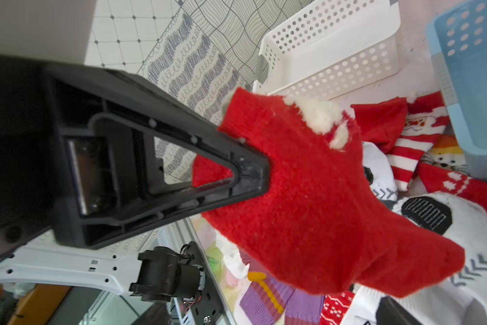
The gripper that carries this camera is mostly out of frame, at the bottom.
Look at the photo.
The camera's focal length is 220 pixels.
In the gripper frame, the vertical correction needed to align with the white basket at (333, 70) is 81 millimetres up.
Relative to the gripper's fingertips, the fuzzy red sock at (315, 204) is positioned 19 millimetres to the right, 39 millimetres up and 18 millimetres forward.
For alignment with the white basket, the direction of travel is right.
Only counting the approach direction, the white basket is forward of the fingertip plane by 382 millimetres.
